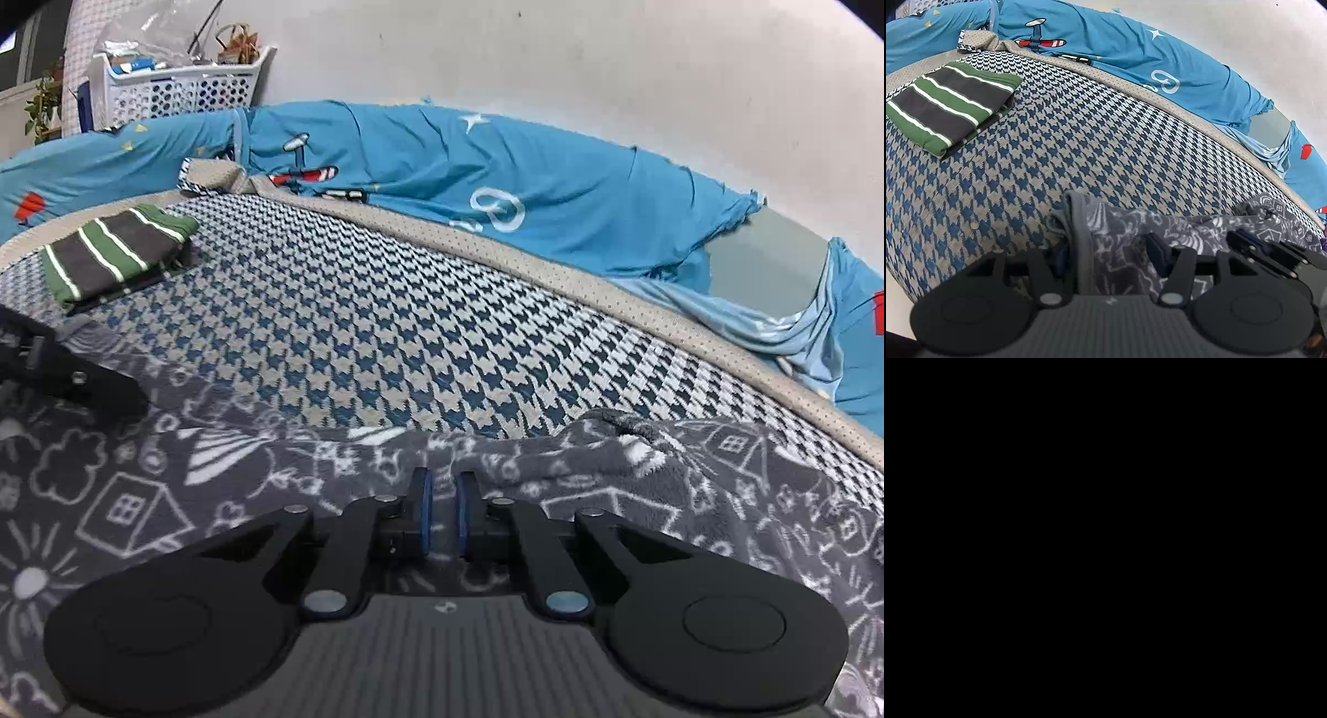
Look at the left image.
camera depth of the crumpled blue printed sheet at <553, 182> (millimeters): 409
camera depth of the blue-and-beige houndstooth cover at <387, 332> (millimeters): 309
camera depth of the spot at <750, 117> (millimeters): 306
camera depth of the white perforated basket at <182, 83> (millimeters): 543
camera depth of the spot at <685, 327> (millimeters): 345
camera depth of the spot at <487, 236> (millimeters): 451
